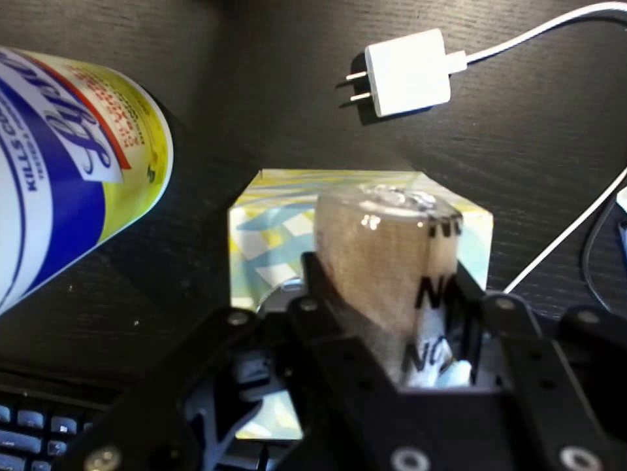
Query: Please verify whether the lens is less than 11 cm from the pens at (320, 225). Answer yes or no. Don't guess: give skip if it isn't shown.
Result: skip
Query: Any translucent cylinder in view? Answer yes or no.
Result: yes
Query: Can you see a tissue box? Answer yes or no.
Result: yes
Query: how far away is the spot at (185, 171) from the camera in this shot
No need to be exact.
Result: 32 cm
Query: how far is it the spot at (577, 295) to the spot at (488, 288)
No need to be exact.
Result: 6 cm
